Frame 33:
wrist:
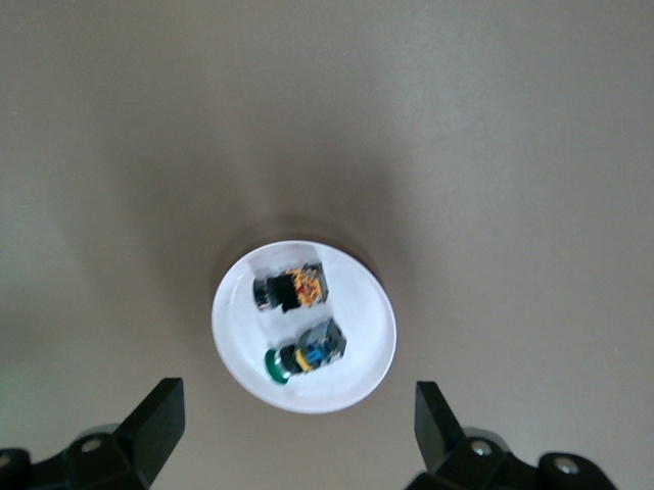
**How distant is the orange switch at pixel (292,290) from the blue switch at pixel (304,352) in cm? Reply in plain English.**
~6.2cm

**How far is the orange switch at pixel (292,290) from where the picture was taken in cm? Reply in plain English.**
Around 36.6cm.

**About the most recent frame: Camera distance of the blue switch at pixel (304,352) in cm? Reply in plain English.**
I'd estimate 37.5cm.

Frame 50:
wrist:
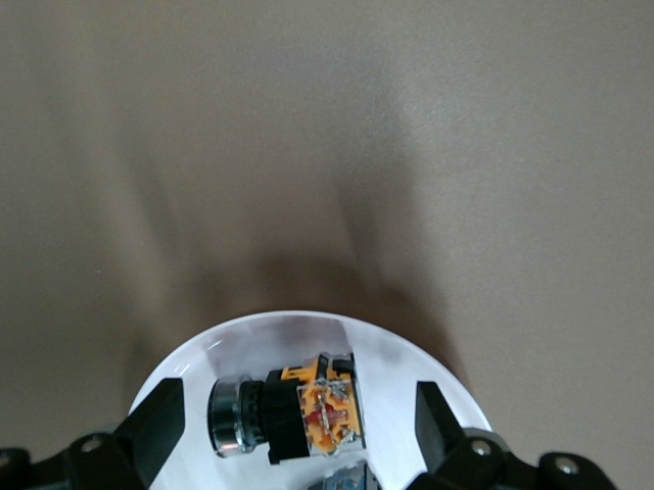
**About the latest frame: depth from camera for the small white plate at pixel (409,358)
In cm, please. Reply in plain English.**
About 18.7cm.

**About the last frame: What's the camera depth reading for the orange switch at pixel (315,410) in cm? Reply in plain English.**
Looks like 16.7cm.

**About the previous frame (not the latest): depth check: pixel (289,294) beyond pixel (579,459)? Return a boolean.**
true

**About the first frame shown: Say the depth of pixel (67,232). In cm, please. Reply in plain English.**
Looks like 42.3cm.

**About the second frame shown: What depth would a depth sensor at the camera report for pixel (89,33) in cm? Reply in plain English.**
17.8cm from the camera.

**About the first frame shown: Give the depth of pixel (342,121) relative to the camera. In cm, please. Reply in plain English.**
The depth is 35.0cm.

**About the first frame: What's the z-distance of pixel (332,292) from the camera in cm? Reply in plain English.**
Close to 39.1cm.

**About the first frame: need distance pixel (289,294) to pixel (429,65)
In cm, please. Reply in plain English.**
Around 23.4cm.

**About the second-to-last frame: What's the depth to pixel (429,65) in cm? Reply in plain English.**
About 32.8cm.

